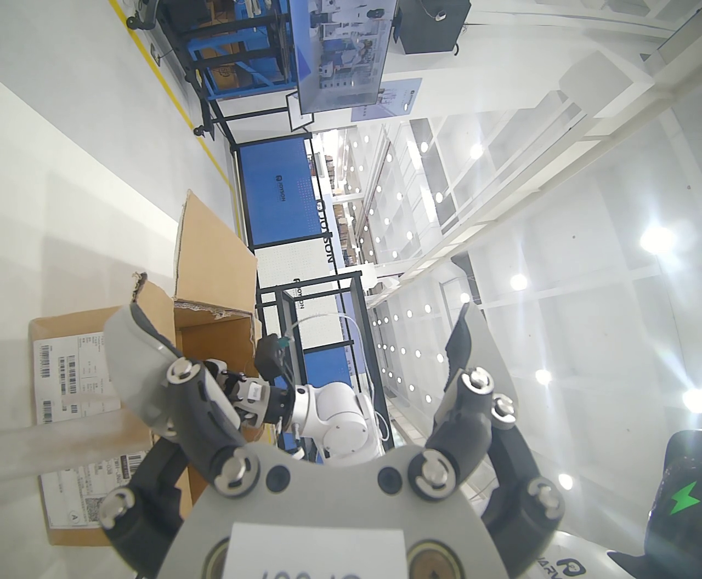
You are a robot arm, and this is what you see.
1. Identify the one closer to the camera: the box at (213, 263) or point (140, 233).
The box at (213, 263).
2. the camera and point (165, 208) less than 2.6 ft apart? Reply YES or NO.
NO.
3. How far is point (262, 125) from me, looking through this camera in feet?
11.3 ft.
4. Estimate how far from the lens point (124, 165) is. Measure in feet.
4.5 ft.
5. Could you check which is nearer to the camera, point (123, 64) or point (594, 81)?
Point (123, 64).
6. Depth reading at point (386, 318) in feet?
19.5 ft.
